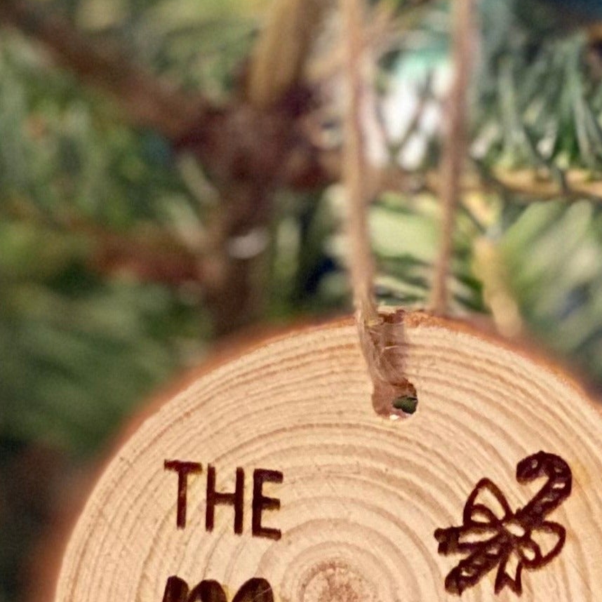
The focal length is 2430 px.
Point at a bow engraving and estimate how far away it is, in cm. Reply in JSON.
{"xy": [507, 528], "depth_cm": 25.9}
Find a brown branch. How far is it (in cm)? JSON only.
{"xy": [10, 6], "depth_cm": 35.4}
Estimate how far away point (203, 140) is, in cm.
35.4
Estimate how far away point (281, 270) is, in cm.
38.4
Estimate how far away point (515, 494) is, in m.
0.26
